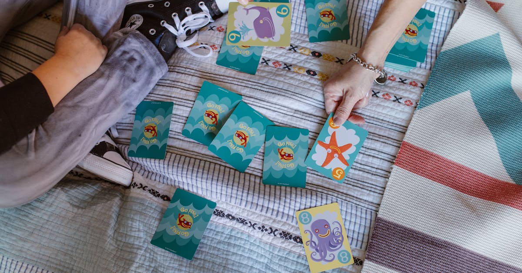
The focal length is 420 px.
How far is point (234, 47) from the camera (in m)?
0.67
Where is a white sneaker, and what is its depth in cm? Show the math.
Position in the image: (107, 162)
Edges: (92, 149), (130, 182)
Apparent span = √((130 − 92)² + (182 − 149)²) = 50 px
Real span ≈ 7.4 cm
Distance = focal length × real span / apparent span = 420 × 7.4 / 50 = 62.2 cm
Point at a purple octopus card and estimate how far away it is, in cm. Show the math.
Position in the image: (324, 238)
Edges: (315, 207), (333, 267)
Apparent span = √((333 − 315)² + (267 − 207)²) = 63 px
Real span ≈ 8.7 cm
Distance = focal length × real span / apparent span = 420 × 8.7 / 63 = 58.0 cm
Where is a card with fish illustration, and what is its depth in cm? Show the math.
Position in the image: (183, 224)
Edges: (169, 250), (198, 196)
Apparent span = √((198 − 169)² + (250 − 196)²) = 61 px
Real span ≈ 8.7 cm
Distance = focal length × real span / apparent span = 420 × 8.7 / 61 = 59.9 cm
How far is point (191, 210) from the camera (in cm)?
60.2
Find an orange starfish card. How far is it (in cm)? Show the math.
Position in the image: (336, 149)
Edges: (320, 172), (353, 124)
Apparent span = √((353 − 320)² + (172 − 124)²) = 58 px
Real span ≈ 8.4 cm
Distance = focal length × real span / apparent span = 420 × 8.4 / 58 = 60.8 cm
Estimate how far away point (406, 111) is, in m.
0.62
